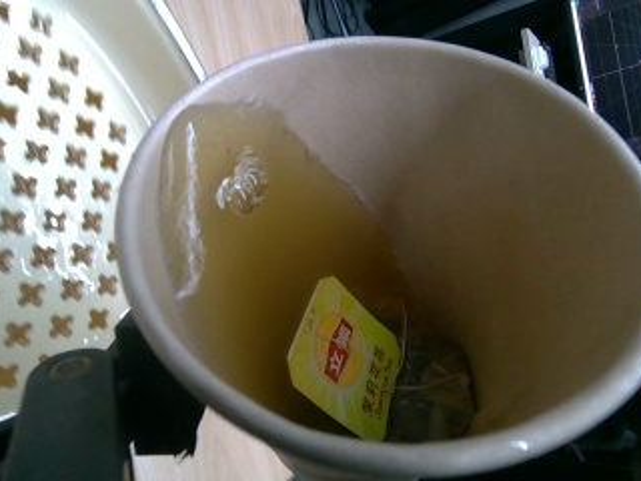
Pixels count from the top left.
[request] Could you work out the distance between pixel (x=91, y=303) and pixel (x=479, y=47)?
A: 208 centimetres
B: 108 centimetres
C: 29 centimetres
D: 56 centimetres
[reply] A
[request] Compute the depth of pixel (x=219, y=461) in camera coordinates.
A: 18 centimetres
B: 29 centimetres
[reply] B
[request] How far into the scene is pixel (x=91, y=303), counting from the camera?
A: 35 centimetres
B: 24 centimetres
[reply] B
[request] Pixel (x=77, y=29) — depth?
A: 7 centimetres
B: 3 centimetres
C: 25 centimetres
D: 13 centimetres
[reply] C
[request] Please tell me the depth of pixel (x=479, y=47) as seen from the camera.
A: 192 centimetres
B: 532 centimetres
C: 886 centimetres
D: 319 centimetres
[reply] A
[request] At what distance from the camera does pixel (x=401, y=23) appear?
A: 208 centimetres
B: 342 centimetres
[reply] A
[request] Along the viewing direction, how far away is pixel (x=79, y=341)?
A: 23 centimetres
B: 5 centimetres
C: 49 centimetres
D: 11 centimetres
[reply] A
[request] Let me know the depth of pixel (x=243, y=37).
A: 37 centimetres
B: 76 centimetres
[reply] A
